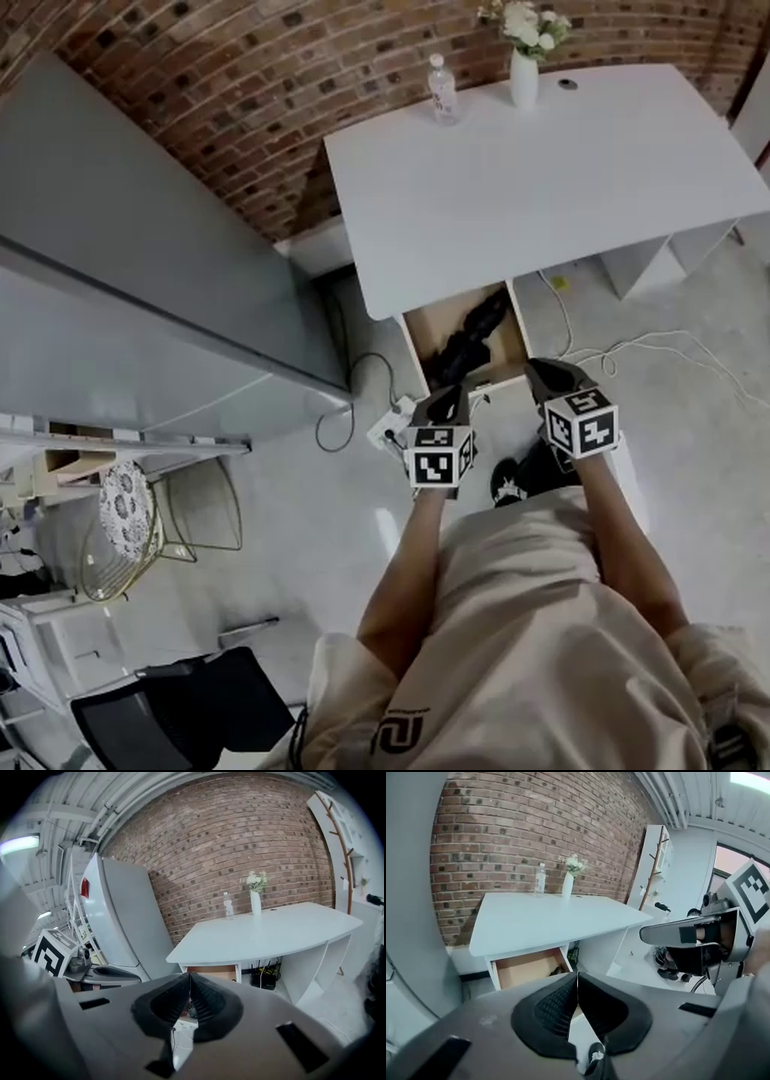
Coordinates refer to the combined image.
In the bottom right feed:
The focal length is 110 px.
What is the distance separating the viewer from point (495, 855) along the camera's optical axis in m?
0.518

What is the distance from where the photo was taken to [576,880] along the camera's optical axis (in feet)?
3.252

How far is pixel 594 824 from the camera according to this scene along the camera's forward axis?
79.2 centimetres

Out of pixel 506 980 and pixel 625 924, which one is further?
pixel 625 924

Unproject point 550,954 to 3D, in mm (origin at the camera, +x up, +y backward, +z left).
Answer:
(-142, -546, 134)

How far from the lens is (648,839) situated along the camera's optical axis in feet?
3.987

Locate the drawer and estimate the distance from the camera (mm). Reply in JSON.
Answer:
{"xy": [526, 968], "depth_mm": 465}

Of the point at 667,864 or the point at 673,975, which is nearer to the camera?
the point at 673,975

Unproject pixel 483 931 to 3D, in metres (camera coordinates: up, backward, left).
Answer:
(-0.021, -0.285, 0.286)

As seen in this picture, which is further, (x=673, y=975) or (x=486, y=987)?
(x=673, y=975)

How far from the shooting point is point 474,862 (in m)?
0.461

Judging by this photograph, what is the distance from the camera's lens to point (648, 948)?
4.976 feet

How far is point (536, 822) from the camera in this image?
55.4cm

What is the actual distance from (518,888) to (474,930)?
0.533m

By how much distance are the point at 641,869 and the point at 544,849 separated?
141.1 cm

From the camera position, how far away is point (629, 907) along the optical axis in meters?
1.040

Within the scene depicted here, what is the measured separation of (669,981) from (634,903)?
3.982ft

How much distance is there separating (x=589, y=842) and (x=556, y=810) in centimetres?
39.1
